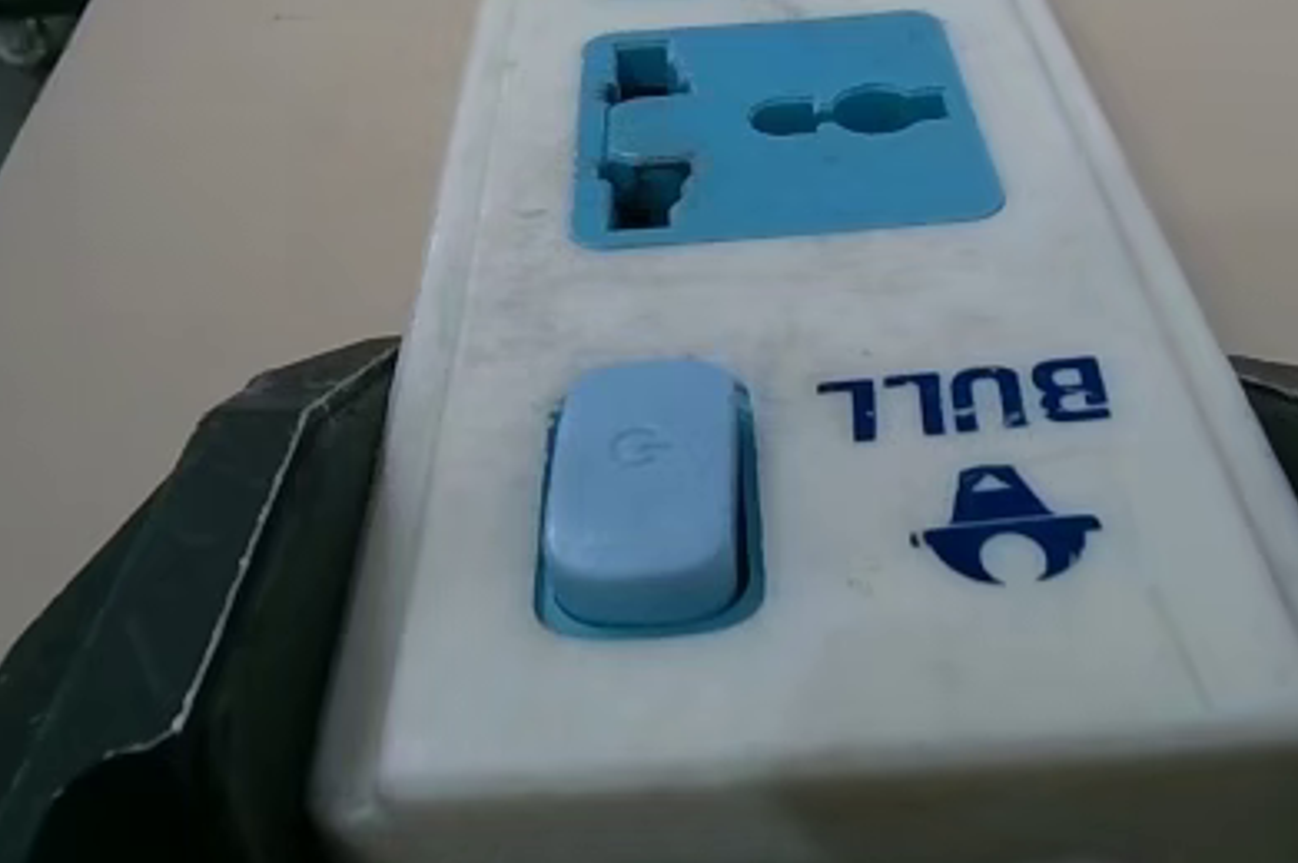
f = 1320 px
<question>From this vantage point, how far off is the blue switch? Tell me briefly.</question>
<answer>6.9 cm, roughly.</answer>
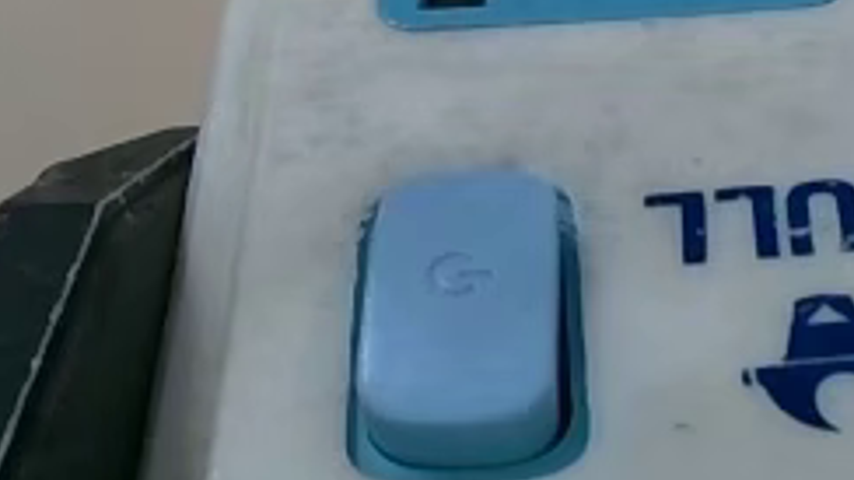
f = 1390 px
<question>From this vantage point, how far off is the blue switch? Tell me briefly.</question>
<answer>6.8 cm, roughly.</answer>
